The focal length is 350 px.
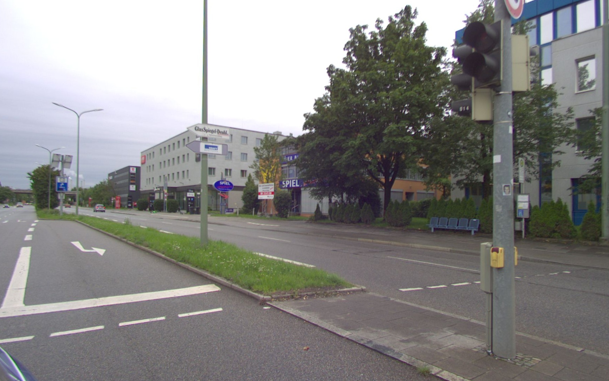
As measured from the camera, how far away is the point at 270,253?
11516 millimetres

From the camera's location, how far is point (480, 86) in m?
3.63

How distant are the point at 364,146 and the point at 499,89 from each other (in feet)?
56.0

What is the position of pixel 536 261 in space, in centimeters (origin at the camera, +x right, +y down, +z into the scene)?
(727, 216, 1114)

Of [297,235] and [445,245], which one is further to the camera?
[297,235]

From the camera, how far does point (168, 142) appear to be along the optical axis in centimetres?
7708

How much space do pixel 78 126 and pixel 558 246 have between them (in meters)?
37.5

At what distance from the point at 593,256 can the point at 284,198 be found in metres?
24.2

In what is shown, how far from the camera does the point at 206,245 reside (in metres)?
9.13

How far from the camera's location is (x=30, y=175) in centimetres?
6083

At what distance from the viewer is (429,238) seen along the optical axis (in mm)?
17027

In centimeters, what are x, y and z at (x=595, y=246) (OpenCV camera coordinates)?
(1101, 205, 1354)

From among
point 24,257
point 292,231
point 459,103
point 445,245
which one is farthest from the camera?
point 292,231

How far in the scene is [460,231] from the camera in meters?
18.5

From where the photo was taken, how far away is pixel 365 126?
78.4 feet

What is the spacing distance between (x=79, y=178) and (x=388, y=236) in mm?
29892

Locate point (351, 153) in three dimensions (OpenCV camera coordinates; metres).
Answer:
(2.76, -2.07, 20.42)

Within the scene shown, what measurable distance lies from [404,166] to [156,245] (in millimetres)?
16976

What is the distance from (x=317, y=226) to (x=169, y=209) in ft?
140

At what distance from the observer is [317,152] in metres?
23.6

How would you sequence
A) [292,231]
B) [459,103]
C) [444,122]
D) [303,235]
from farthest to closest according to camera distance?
[292,231] → [303,235] → [444,122] → [459,103]

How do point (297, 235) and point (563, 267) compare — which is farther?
point (297, 235)

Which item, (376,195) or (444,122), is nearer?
(444,122)
